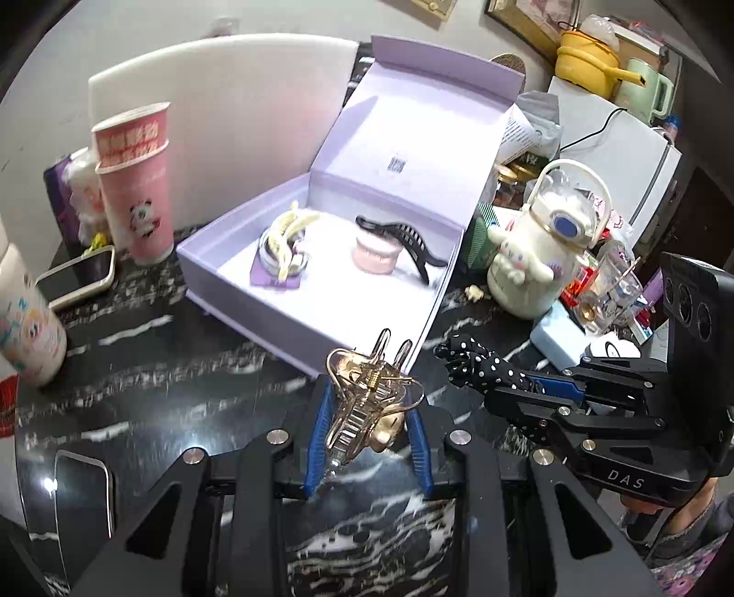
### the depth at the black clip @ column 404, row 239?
292 mm

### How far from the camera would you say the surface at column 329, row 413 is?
102 mm

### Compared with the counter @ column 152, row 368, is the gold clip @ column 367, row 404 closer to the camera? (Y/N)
Y

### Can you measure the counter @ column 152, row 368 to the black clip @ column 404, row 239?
278 mm

